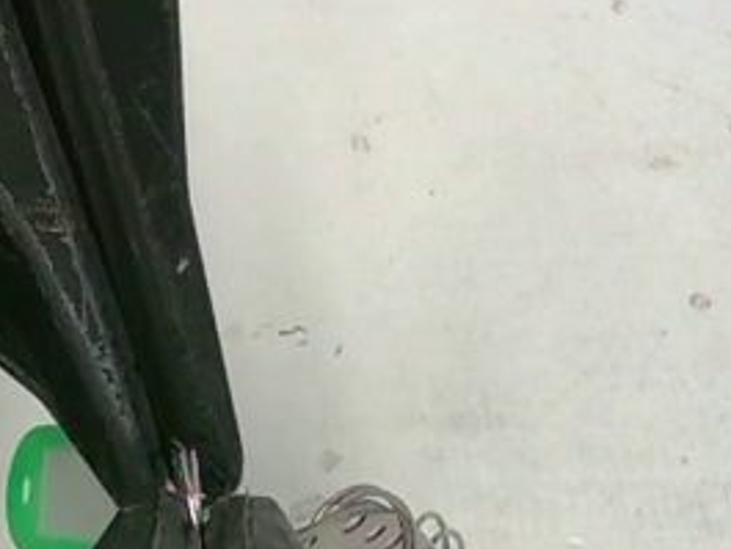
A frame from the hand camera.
Which is the far one, the point at (539, 133) or the point at (15, 288)? Answer in a sentence. It's the point at (539, 133).
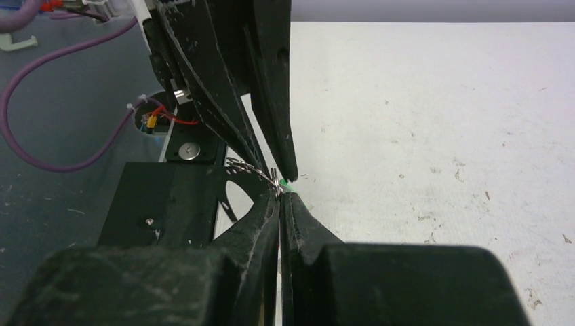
Which is the far one, the point at (295, 111) or the point at (523, 43)? Answer in a sentence. It's the point at (523, 43).
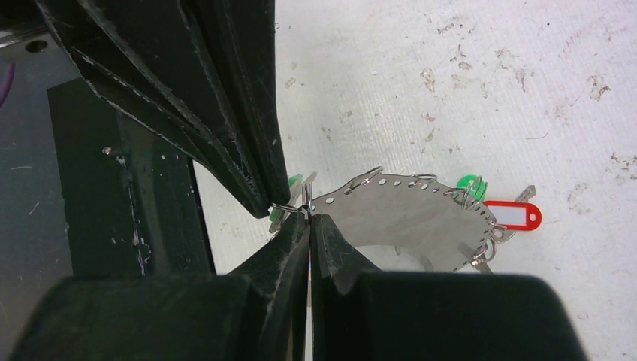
Which is the far one, the point at (449, 27) or the point at (161, 37)? Answer in a sentence. It's the point at (449, 27).
